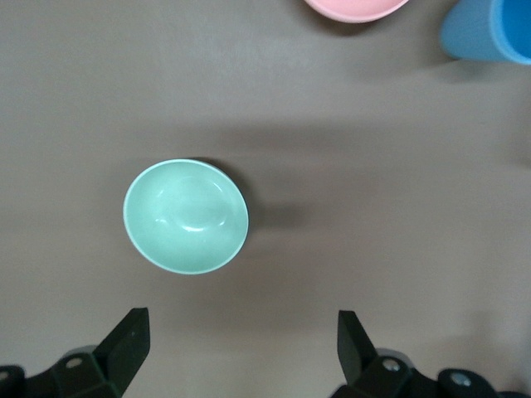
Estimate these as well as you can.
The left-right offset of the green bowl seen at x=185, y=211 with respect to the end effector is 8.7 cm to the left.
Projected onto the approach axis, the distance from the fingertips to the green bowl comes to 23.0 cm.
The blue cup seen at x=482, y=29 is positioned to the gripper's right.
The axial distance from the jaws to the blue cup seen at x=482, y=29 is 11.7 cm.
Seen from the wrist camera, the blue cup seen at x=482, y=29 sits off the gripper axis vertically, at 18.7 cm up.
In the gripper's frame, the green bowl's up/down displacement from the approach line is 2.0 cm up.
